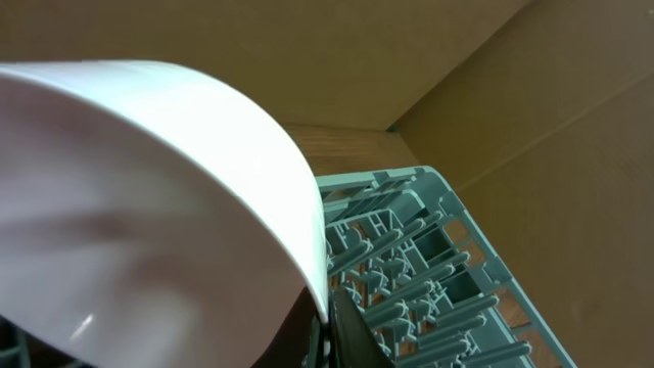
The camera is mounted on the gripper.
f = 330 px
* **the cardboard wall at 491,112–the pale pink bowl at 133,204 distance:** 60.0 cm
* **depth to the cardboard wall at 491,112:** 58.3 cm
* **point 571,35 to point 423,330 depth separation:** 13.8 cm
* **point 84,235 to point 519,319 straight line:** 41.9 cm
